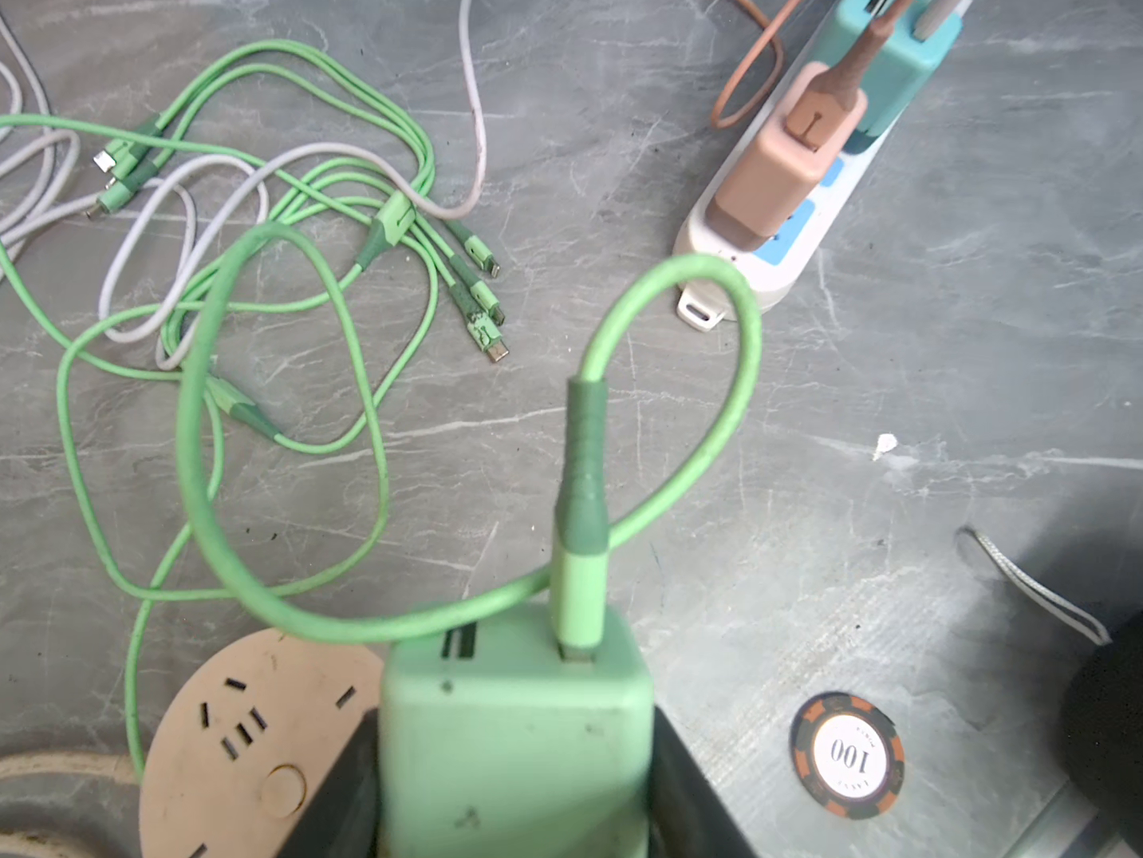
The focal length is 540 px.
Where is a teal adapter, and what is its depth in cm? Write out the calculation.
Position in the image: (514, 729)
Opposite edges: (378, 761), (650, 763)
Span in the image = √((650 - 378)² + (763 - 761)²) = 272 px
Actual span ≈ 3.9 cm
Distance = focal length · actual span / span in the image = 540 · 3.9 / 272 = 7.7 cm
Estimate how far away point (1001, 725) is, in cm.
20.3
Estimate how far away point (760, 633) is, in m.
0.214
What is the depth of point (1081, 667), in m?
0.192
